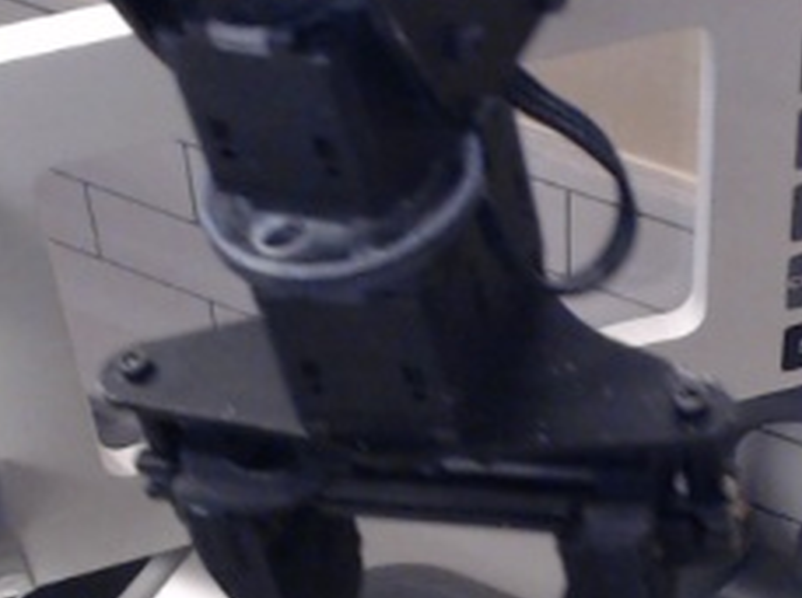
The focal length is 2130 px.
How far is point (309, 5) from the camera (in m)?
0.268
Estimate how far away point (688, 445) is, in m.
0.314
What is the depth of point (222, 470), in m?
0.345
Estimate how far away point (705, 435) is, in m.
0.314
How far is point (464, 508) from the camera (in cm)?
34.2
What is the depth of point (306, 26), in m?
0.265
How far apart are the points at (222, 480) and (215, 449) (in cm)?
0.5
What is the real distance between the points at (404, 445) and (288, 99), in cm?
6.8
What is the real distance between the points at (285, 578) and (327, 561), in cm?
1.9
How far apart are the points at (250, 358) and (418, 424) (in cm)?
3.8
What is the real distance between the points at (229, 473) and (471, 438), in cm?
4.7
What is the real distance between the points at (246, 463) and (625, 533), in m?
0.066
